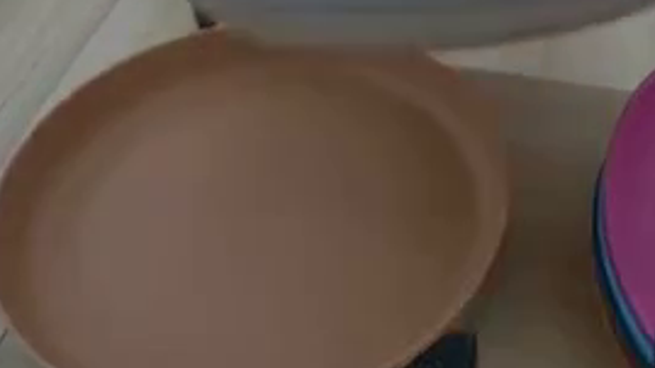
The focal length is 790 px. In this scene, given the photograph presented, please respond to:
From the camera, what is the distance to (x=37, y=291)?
295 mm

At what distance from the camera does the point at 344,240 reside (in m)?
0.314

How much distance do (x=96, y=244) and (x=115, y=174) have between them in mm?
34

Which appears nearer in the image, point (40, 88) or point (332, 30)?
point (332, 30)

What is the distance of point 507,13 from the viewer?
0.194m

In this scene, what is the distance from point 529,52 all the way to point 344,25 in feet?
0.867

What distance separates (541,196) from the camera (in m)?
0.317

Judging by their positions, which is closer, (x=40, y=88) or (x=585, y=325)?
(x=585, y=325)

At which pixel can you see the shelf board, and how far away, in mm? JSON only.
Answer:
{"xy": [546, 313], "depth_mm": 280}

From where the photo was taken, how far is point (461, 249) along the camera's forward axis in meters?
0.295

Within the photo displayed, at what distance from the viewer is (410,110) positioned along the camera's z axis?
0.350 m

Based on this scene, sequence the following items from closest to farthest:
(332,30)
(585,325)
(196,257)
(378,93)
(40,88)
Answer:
(332,30), (585,325), (196,257), (378,93), (40,88)

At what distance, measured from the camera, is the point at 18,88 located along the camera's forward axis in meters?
0.460

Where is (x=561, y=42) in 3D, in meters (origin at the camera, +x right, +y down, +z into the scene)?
(0.134, -0.082, 0.444)

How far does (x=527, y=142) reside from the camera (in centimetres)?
33.8

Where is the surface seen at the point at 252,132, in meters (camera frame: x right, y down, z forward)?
(-0.030, -0.021, 0.356)

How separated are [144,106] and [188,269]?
85 mm

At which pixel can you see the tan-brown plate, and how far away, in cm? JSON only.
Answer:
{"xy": [244, 227], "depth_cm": 32.3}

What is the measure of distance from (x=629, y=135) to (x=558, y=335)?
7.6cm
